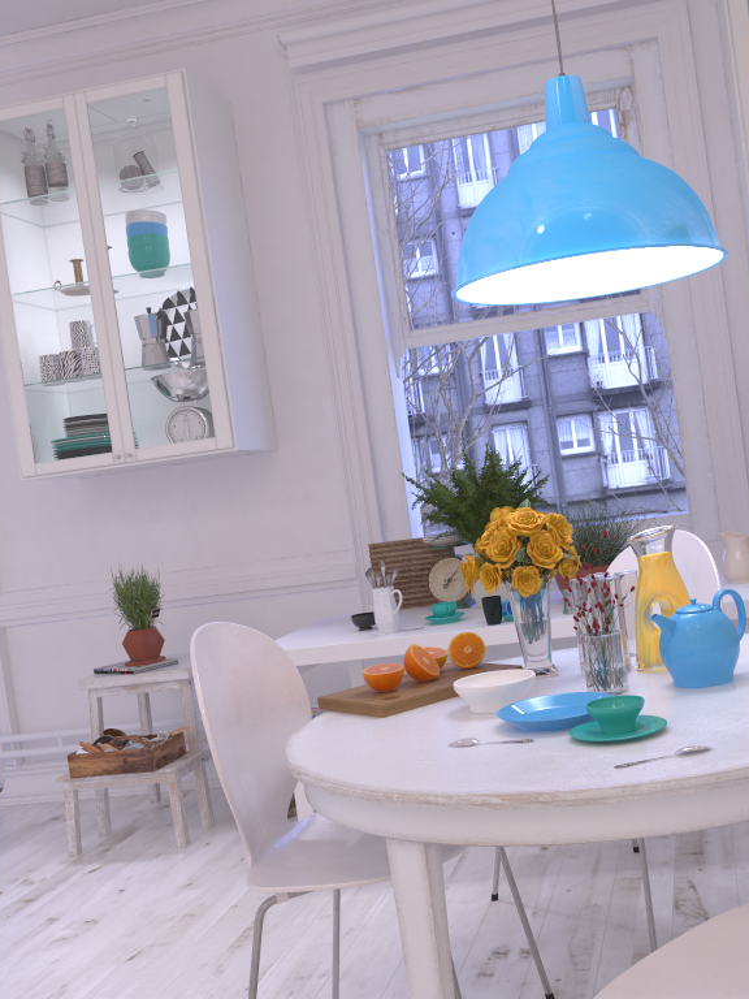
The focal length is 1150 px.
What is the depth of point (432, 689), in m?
2.261
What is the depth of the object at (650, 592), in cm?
219.8
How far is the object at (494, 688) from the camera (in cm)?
204.0
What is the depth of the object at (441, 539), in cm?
382.9
